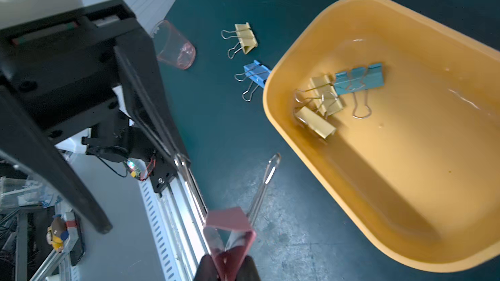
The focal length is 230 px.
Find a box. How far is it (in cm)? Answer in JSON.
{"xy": [417, 170], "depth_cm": 24.1}
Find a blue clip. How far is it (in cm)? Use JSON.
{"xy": [359, 78], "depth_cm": 28.4}
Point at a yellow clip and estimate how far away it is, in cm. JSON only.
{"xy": [246, 37], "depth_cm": 41.9}
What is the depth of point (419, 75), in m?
0.255
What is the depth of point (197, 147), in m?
0.442
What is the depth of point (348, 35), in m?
0.284
